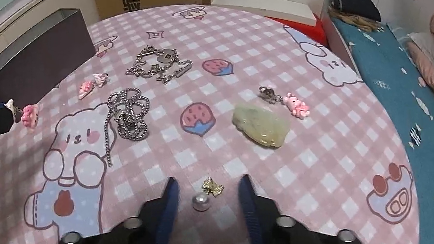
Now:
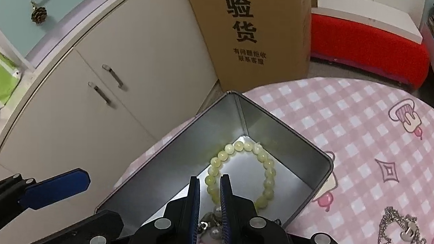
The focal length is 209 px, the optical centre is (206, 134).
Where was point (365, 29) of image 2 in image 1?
hidden
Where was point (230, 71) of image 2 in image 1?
hidden
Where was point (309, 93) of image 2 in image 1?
[119, 18]
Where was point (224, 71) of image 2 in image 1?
hidden
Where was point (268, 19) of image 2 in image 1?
hidden
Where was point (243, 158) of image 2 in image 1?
hidden
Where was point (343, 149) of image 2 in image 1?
[124, 33]
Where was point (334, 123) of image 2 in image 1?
[125, 25]
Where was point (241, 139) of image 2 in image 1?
hidden
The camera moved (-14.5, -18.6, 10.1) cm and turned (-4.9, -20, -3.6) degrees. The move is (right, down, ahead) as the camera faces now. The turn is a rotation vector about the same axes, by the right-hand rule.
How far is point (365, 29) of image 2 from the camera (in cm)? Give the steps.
Match in image 1: hidden, so can't triangulate
Depth: about 70.7 cm
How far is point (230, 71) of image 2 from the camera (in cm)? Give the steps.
Match in image 1: hidden, so can't triangulate
Depth: about 101.4 cm
